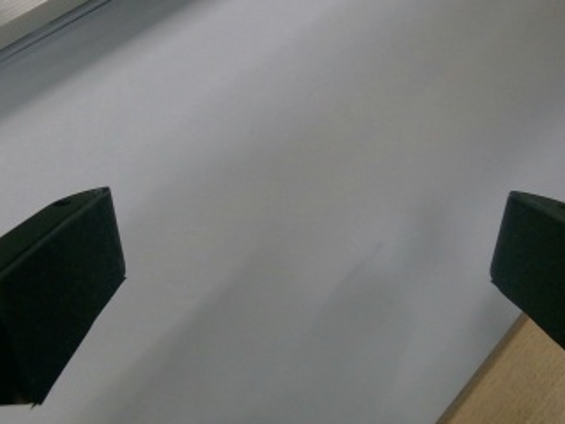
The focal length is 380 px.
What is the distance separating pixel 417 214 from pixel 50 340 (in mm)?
115

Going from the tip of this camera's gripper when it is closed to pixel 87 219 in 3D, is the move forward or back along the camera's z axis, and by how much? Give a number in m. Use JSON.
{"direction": "back", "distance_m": 0.033}

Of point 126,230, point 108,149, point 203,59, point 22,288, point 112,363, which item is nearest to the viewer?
point 22,288

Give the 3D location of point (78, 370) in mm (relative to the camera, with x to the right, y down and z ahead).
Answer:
(-63, 49, 118)

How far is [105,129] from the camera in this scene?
16.8 centimetres

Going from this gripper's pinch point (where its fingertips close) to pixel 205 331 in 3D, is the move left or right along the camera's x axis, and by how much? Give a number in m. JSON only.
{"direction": "left", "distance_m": 0.034}

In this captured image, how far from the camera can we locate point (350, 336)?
0.117m

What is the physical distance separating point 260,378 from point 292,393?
0.010 metres

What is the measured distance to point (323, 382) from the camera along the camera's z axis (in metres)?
0.111

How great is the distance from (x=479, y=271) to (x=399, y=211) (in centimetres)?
3.2

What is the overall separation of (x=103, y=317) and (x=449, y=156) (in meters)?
0.138

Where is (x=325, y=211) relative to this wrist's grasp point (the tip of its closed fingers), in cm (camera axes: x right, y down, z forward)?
(0.6, -0.2, 2.8)

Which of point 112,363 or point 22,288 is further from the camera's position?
point 112,363

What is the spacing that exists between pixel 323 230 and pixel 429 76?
0.090 metres

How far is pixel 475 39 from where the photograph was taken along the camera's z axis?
17.8 centimetres

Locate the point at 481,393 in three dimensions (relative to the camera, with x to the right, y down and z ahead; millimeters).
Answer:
(64, 58, 122)

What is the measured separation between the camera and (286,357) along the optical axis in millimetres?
115

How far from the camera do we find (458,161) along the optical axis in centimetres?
14.6

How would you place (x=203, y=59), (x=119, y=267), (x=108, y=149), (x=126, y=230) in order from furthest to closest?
1. (x=203, y=59)
2. (x=108, y=149)
3. (x=126, y=230)
4. (x=119, y=267)

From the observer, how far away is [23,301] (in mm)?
62

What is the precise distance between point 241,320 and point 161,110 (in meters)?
0.103

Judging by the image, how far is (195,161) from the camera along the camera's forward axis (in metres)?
0.155

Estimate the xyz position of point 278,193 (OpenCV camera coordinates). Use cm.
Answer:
(-0.2, -0.7, 14.5)

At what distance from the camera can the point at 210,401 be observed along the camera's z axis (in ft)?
0.364

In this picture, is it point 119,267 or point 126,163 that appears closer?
point 119,267

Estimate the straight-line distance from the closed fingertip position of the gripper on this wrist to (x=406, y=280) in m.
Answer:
0.039

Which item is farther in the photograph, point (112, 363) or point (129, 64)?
point (129, 64)
